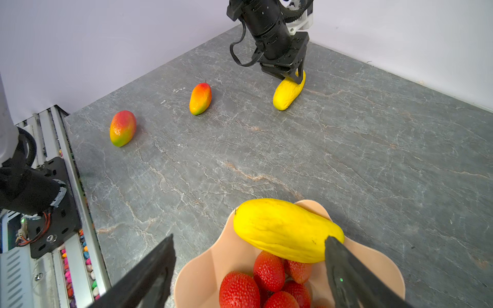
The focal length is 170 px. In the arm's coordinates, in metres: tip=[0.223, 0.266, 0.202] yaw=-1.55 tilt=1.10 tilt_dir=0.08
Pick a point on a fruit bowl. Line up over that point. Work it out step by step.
Fruit bowl: at (231, 254)
Where the gripper would land: (258, 265)
Error right in the image ≈ -0.036 m
Error up in the image ≈ 0.013 m
Image right, in the arm's axes = (cos(yaw), sin(yaw)) = (cos(-1.55), sin(-1.55)) = (0.021, -1.000)
Image up, in the arm's axes = (-sin(yaw), cos(yaw)) = (1.000, 0.021)
Move = error right * image right + error up * image up = -0.036 * (0.021, -1.000) + 0.013 * (1.000, 0.021) = (0.012, 0.036) m
Goal = tip + move = (0.223, 0.266) + (0.012, 0.036) = (0.235, 0.302) m
Length of the move = sqrt(0.012^2 + 0.036^2) = 0.038 m
Already lined up (within 0.02 m)? 0.038 >= 0.02, so no
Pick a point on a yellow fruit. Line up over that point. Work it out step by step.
Yellow fruit: at (285, 230)
Where the gripper would land: (258, 265)
Error right in the image ≈ 0.032 m
Error up in the image ≈ 0.027 m
Image right, in the arm's axes = (cos(yaw), sin(yaw)) = (cos(-1.55), sin(-1.55)) = (0.021, -1.000)
Image up, in the arm's axes = (-sin(yaw), cos(yaw)) = (1.000, 0.021)
Move = error right * image right + error up * image up = 0.032 * (0.021, -1.000) + 0.027 * (1.000, 0.021) = (0.028, -0.031) m
Goal = tip + move = (0.223, 0.266) + (0.028, -0.031) = (0.251, 0.235) m
Length of the move = sqrt(0.028^2 + (-0.031)^2) = 0.042 m
Already lined up (within 0.02 m)? 0.042 >= 0.02, so no
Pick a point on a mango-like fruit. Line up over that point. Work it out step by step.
Mango-like fruit: at (124, 123)
Where the gripper would land: (258, 265)
Error right in the image ≈ -0.293 m
Error up in the image ≈ 0.255 m
Image right, in the arm's axes = (cos(yaw), sin(yaw)) = (cos(-1.55), sin(-1.55)) = (0.021, -1.000)
Image up, in the arm's axes = (-sin(yaw), cos(yaw)) = (1.000, 0.021)
Move = error right * image right + error up * image up = -0.293 * (0.021, -1.000) + 0.255 * (1.000, 0.021) = (0.249, 0.298) m
Goal = tip + move = (0.223, 0.266) + (0.249, 0.298) = (0.472, 0.564) m
Length of the move = sqrt(0.249^2 + 0.298^2) = 0.388 m
Already lined up (within 0.02 m)? 0.388 >= 0.02, so no
